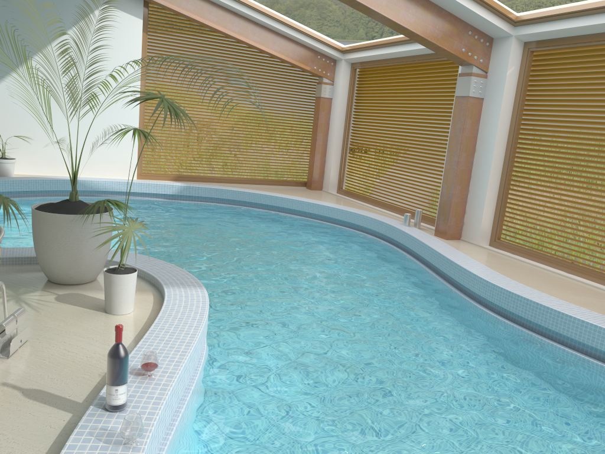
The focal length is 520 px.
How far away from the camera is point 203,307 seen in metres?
4.09

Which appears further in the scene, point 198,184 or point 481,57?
point 198,184

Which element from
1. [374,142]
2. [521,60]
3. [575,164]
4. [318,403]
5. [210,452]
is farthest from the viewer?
[374,142]

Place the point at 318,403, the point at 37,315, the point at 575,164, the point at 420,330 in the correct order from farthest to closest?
the point at 575,164 > the point at 420,330 > the point at 37,315 > the point at 318,403

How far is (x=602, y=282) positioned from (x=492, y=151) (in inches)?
94.6

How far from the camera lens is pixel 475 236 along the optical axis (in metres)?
8.02

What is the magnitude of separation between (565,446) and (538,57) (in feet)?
19.8

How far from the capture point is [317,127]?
12.3m

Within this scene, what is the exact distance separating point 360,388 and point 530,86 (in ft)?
19.3

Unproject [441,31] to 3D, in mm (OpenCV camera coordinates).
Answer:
(1938, -2740, 7330)

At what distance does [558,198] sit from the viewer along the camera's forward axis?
23.7ft

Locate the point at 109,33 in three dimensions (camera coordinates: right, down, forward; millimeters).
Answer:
(-3837, -3826, 10391)

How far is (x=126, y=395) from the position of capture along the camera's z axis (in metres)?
2.61

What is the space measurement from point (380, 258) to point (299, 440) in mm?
4785

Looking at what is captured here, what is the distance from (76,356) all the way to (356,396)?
1.86 metres

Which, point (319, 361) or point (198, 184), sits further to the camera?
point (198, 184)

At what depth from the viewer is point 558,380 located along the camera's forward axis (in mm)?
4217

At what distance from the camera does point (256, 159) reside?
1847 centimetres

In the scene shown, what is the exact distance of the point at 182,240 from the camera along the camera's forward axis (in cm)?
751

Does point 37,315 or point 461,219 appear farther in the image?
point 461,219

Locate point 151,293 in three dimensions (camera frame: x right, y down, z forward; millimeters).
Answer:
(-1301, 573, 4516)

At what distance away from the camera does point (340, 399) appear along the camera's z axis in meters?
3.58

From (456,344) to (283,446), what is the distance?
2307mm
